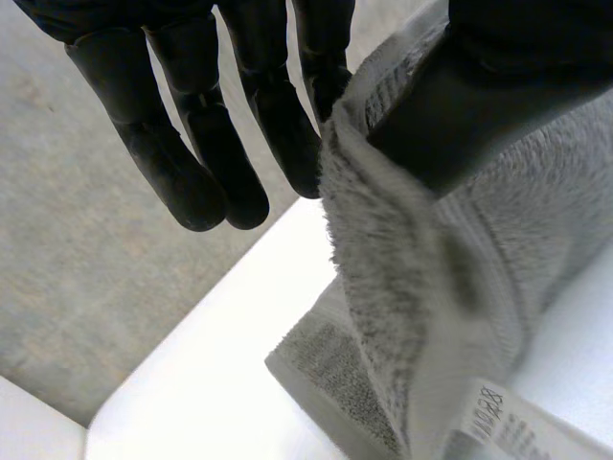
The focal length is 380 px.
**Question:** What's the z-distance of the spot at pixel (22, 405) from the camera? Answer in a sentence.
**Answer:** Relative to the camera, the spot at pixel (22, 405) sits at a depth of 0.514 m.

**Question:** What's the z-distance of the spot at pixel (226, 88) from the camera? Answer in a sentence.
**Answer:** Relative to the camera, the spot at pixel (226, 88) sits at a depth of 0.672 m.

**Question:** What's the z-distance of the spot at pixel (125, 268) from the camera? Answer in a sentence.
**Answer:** Relative to the camera, the spot at pixel (125, 268) sits at a depth of 0.614 m.

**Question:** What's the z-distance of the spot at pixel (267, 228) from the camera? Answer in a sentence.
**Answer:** Relative to the camera, the spot at pixel (267, 228) sits at a depth of 0.721 m.

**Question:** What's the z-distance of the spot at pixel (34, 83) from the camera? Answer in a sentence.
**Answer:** Relative to the camera, the spot at pixel (34, 83) sits at a depth of 0.542 m.

